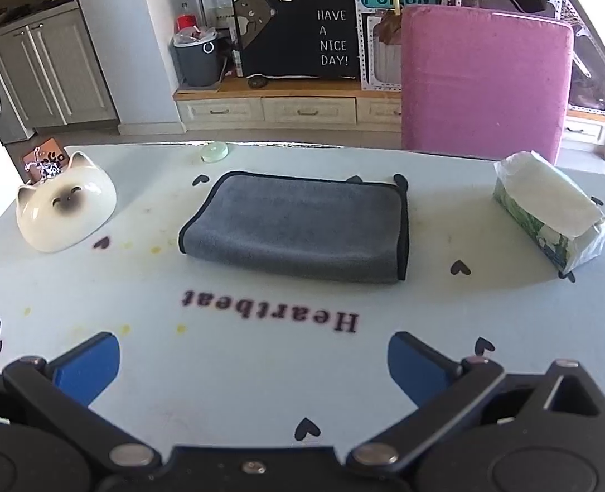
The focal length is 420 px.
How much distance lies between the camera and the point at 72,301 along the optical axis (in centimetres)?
52.1

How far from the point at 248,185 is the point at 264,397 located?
13.78 inches

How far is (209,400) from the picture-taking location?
416 millimetres

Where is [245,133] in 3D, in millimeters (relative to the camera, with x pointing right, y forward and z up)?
(-302, 2178, 607)

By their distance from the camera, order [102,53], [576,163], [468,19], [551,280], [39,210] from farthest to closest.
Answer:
1. [102,53]
2. [576,163]
3. [468,19]
4. [39,210]
5. [551,280]

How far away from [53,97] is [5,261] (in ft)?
7.36

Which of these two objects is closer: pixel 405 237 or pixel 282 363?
pixel 282 363

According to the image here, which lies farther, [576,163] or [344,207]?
[576,163]

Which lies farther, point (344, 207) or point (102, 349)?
point (344, 207)

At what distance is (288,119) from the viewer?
2.11 metres

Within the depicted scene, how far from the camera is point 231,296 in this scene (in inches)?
20.22

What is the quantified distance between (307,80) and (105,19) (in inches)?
45.45

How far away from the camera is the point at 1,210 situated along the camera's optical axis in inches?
45.43

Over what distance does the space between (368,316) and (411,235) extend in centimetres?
14.7

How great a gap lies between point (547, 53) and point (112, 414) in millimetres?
1856

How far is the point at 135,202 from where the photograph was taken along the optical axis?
0.67m

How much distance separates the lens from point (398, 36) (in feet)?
5.39

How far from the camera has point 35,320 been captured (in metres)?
0.50

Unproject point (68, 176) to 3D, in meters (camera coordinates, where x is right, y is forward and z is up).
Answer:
(-0.363, 0.567, 0.108)

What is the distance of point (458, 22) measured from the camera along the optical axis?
1.38 m

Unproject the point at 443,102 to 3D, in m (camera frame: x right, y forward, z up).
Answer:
(0.598, 1.586, 0.586)

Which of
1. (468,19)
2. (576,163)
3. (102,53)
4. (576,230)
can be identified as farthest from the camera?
(102,53)

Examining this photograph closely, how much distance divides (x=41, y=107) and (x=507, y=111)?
2.80 meters
